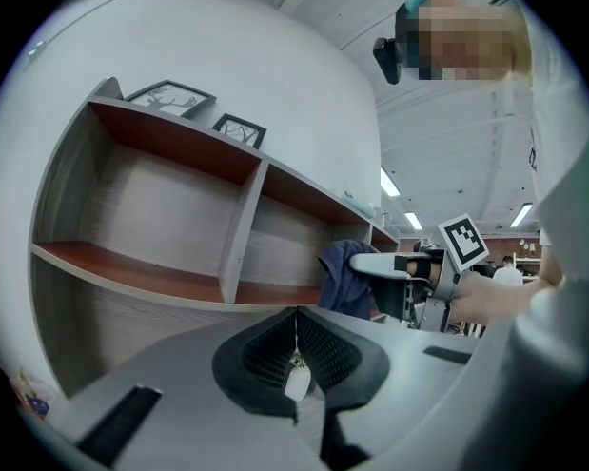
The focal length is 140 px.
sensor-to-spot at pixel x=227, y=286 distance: 6.8 inches.
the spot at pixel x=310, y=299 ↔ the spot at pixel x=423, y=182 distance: 124.5 inches.
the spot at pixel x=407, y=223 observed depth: 147.1 inches.
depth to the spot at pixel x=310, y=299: 10.7 inches.
